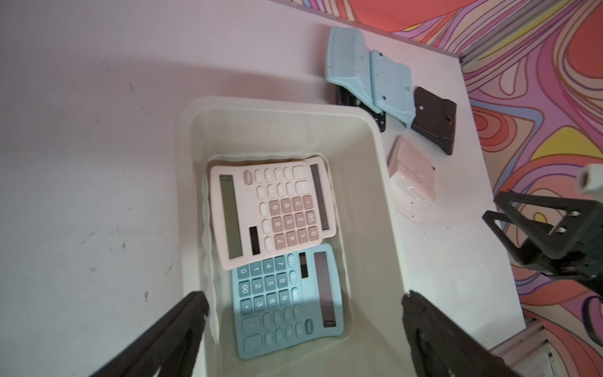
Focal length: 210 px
<question>Is the robot hand farther right than the storage box located at 235,130?</question>
<answer>yep</answer>
<question>Which direction in the image, down or up, should the pink calculator be moved toward the storage box located at 235,130?</question>
<answer>up</answer>
<question>The gripper should back off from the pink calculator; which way should it move sideways?</question>
<answer>right</answer>
<question>Does pushing the gripper 9.3cm ahead make its fingertips overshoot the storage box located at 235,130?</question>
<answer>nope</answer>
